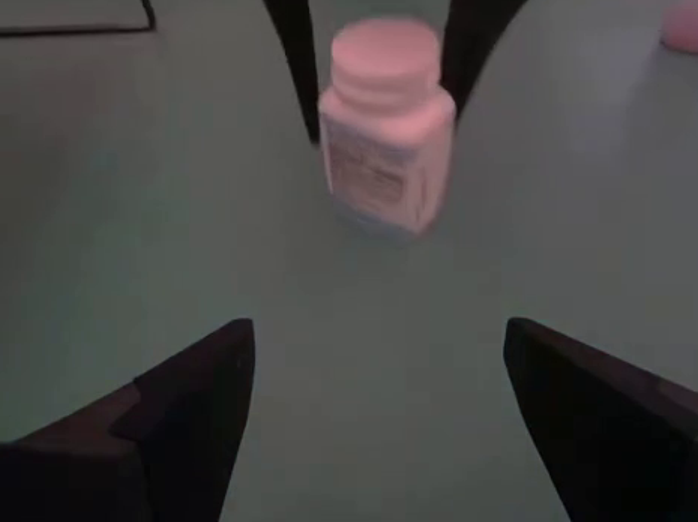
Question: What are the components, in centimetres, of the vector that starts at the fingertips and ends at the white-capped bottle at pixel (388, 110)? Use camera axes x forward, y left, z up.
Answer: [6.9, -0.8, 7.3]

